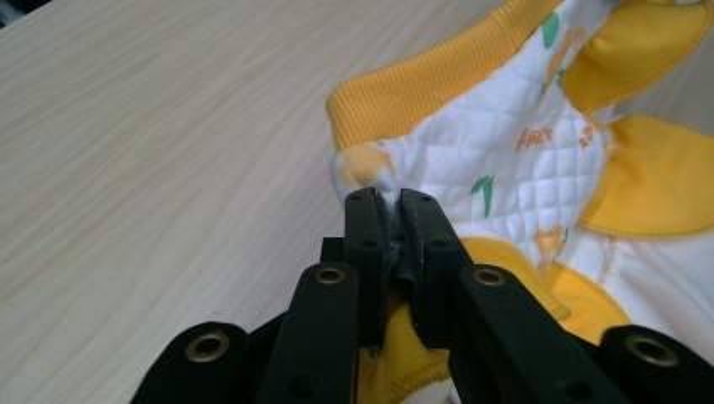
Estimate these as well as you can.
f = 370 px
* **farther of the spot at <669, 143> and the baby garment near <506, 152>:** The spot at <669, 143>
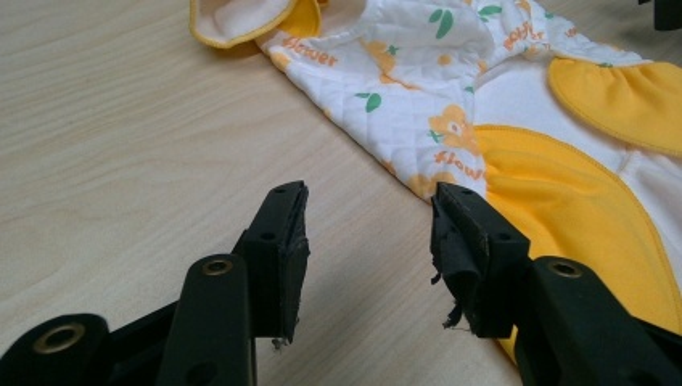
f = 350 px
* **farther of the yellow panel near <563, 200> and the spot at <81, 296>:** The yellow panel near <563, 200>
